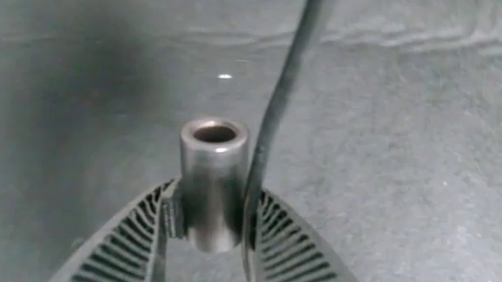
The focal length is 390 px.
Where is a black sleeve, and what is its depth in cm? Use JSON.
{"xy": [214, 185], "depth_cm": 11.3}
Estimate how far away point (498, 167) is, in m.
0.219
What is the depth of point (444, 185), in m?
0.223
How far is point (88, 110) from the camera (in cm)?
26.8
